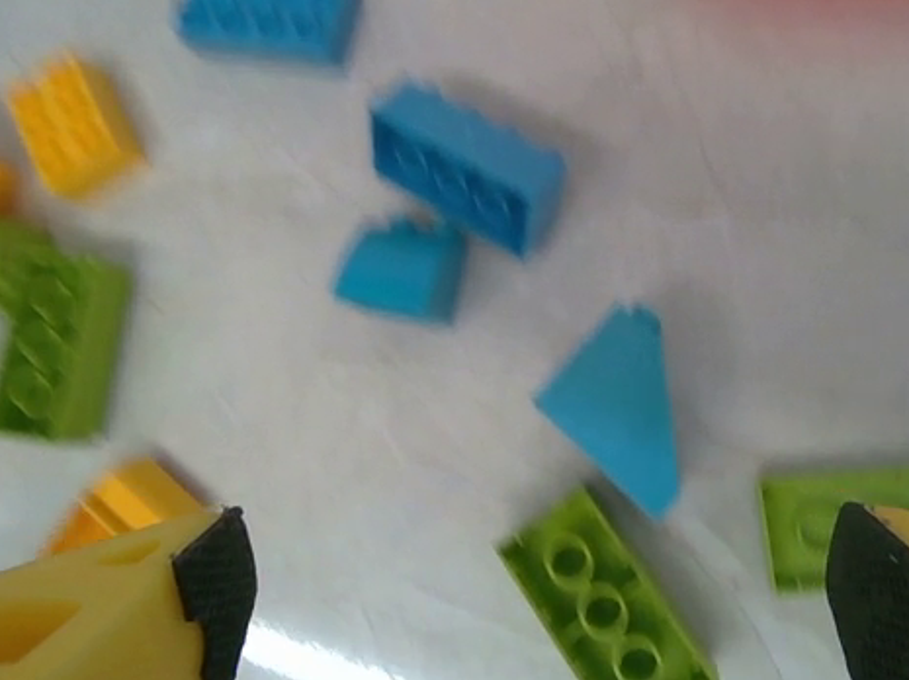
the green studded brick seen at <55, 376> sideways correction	Left: 165 mm
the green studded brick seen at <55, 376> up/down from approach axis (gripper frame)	Down: 80 mm
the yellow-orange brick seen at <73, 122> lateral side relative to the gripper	Left
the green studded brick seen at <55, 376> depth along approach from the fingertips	150 mm
